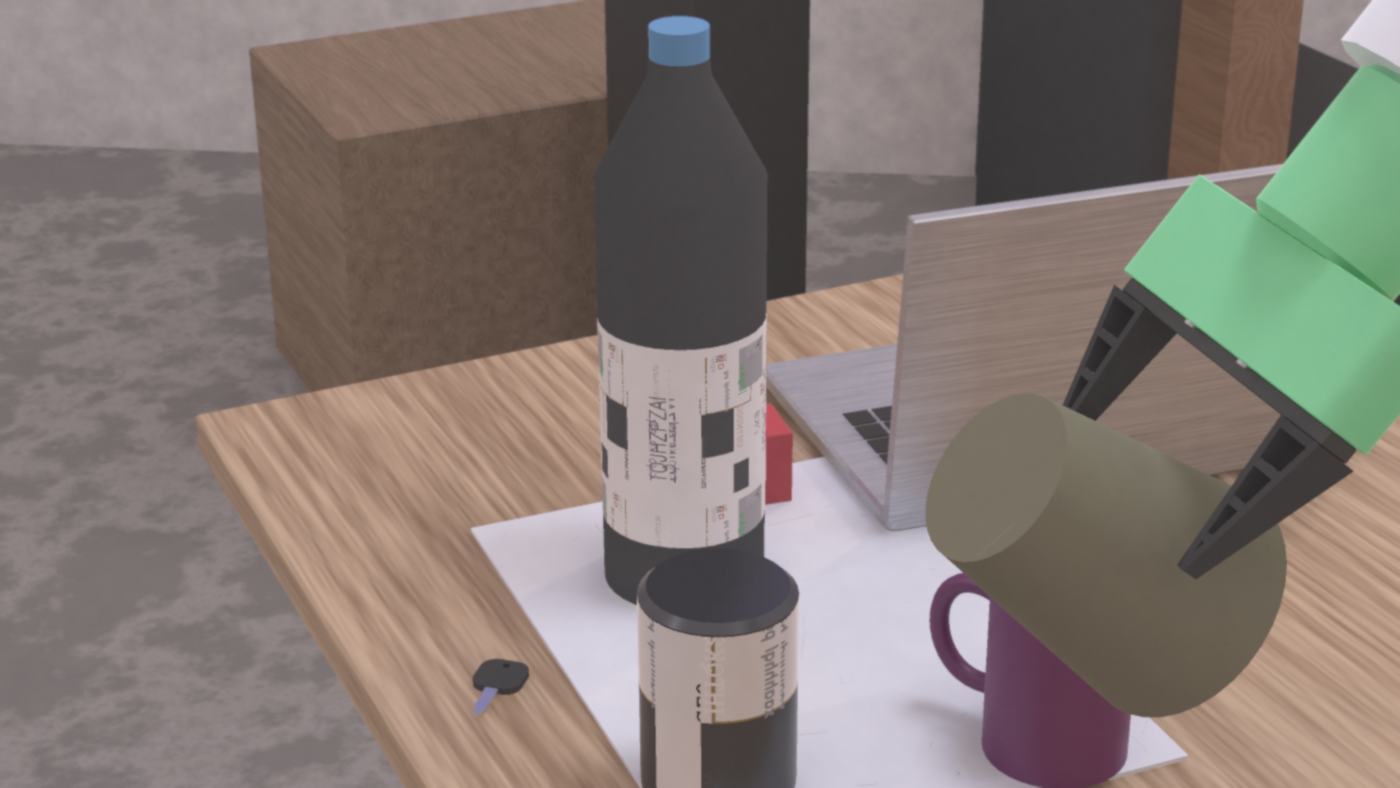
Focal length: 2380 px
* **d(the bottle at (680, 318), the cup at (1102, 553)):** 0.45 m
* **closest to lens, the cup at (1102, 553) or the can at (718, 672):** the cup
* **depth at the surface at (1192, 635):** 0.80 m
* **the key at (497, 681) distance from viewpoint:** 1.21 m
* **3D dist the can at (718, 672) to the key at (497, 681):** 0.19 m
* **proximity winner the surface at (1126, 429) vs the surface at (1029, 706):** the surface at (1029, 706)
